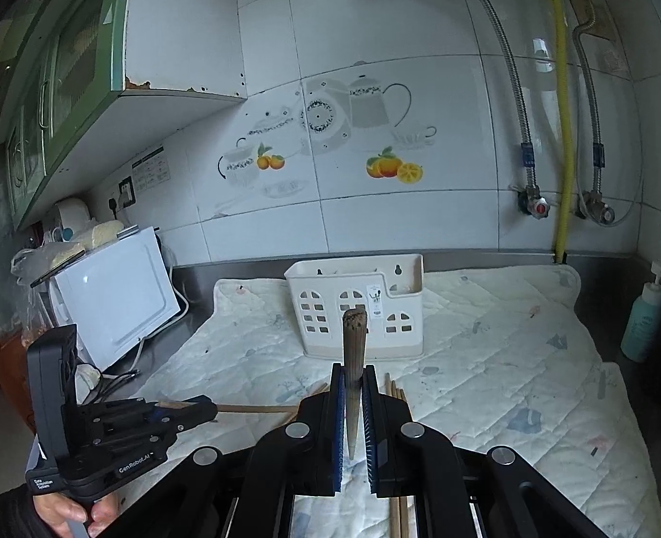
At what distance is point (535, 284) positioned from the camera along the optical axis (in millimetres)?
439

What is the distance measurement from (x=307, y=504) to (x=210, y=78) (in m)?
0.646

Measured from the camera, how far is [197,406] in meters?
0.212

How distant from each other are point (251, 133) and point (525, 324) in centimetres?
64.4

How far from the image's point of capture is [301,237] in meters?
0.617

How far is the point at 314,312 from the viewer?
43.4 cm

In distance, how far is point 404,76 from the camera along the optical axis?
43.0cm

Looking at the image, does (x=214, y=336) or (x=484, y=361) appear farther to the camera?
(x=214, y=336)

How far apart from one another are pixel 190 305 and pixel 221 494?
32.37 inches

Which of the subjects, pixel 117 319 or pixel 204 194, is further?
pixel 204 194

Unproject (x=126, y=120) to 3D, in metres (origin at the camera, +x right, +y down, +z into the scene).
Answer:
(-0.362, -0.271, 0.384)

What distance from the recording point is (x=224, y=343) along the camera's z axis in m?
0.548

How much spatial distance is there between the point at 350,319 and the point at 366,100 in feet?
1.601

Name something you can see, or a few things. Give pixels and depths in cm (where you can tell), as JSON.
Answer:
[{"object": "chopstick", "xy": [353, 352]}, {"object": "white appliance", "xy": [114, 298], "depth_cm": 54.7}]

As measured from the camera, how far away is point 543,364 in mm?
328

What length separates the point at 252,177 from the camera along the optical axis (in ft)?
1.974

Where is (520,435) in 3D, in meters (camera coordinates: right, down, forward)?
(0.208, 0.178, 0.238)

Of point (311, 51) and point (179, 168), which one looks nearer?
point (311, 51)
